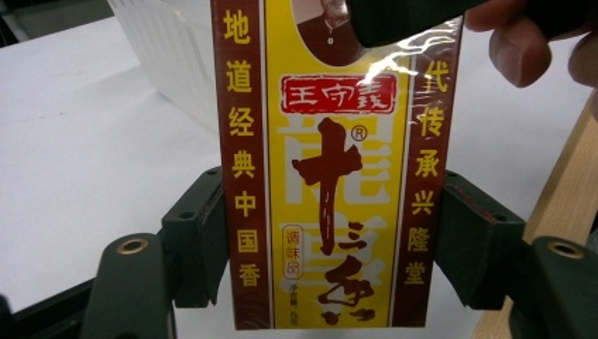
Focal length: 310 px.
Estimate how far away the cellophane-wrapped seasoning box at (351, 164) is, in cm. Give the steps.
Actual size ≈ 5.3 cm
Endpoints: (223, 164), (444, 164)
Apparent size = 444 − 223 = 221 px
Distance = focal length × actual size ÷ apparent size = 310 × 5.3 ÷ 221 = 7.4 cm
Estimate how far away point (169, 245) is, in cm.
6.4
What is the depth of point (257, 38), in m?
0.066
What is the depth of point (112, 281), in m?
0.051
